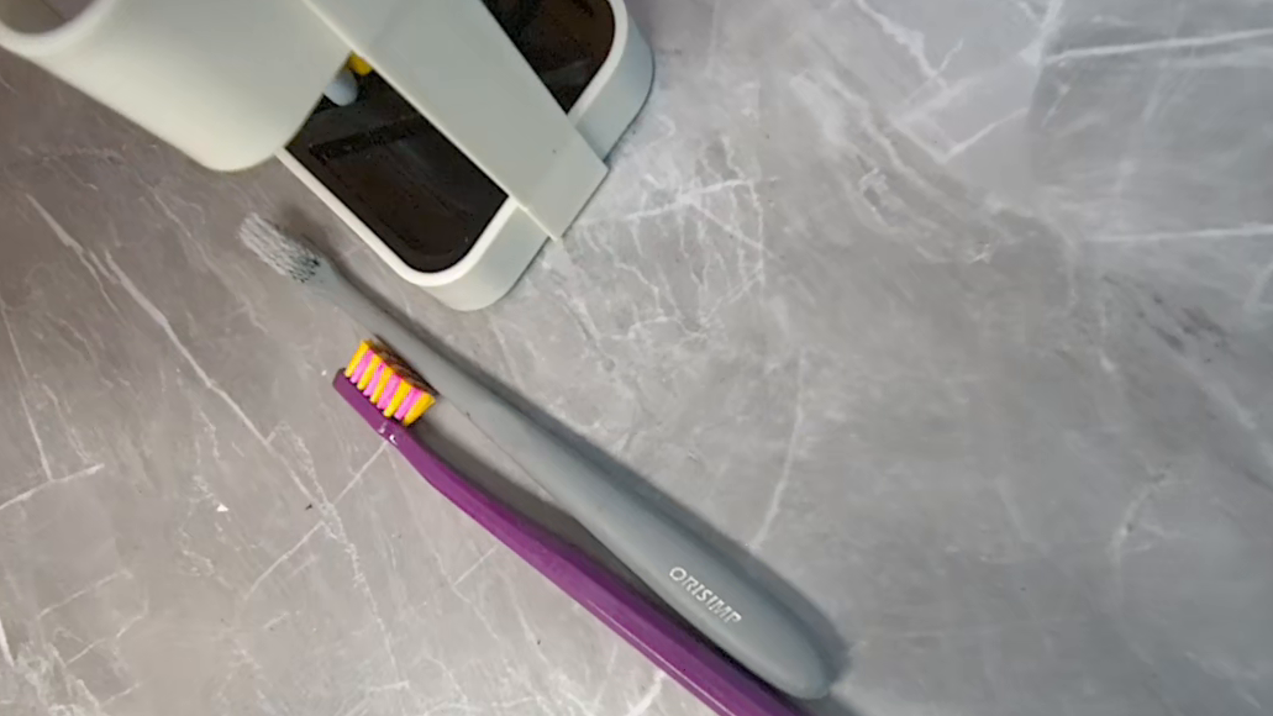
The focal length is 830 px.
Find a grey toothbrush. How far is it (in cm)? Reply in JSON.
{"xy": [673, 561], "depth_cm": 19.1}
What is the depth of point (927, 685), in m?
0.177
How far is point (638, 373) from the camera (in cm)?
20.1
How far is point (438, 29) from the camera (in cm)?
13.6
